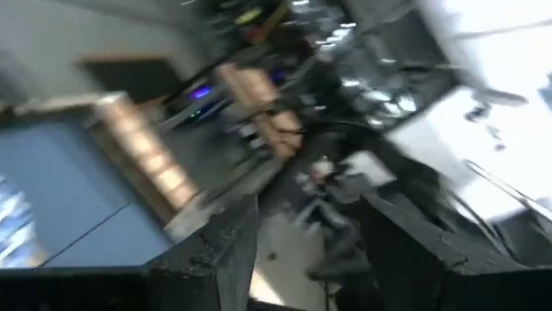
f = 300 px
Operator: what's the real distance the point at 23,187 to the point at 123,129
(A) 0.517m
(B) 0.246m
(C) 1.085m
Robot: B
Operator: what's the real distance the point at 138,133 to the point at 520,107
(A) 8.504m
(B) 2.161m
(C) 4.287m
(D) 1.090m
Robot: C
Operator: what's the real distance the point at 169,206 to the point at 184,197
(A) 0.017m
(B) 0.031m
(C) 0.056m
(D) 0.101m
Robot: C
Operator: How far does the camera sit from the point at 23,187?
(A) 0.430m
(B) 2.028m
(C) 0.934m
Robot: A
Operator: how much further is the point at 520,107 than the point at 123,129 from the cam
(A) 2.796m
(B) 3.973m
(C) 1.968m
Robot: A
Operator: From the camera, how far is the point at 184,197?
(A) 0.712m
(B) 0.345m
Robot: A
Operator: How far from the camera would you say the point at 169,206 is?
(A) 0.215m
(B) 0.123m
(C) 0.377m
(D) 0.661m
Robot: D
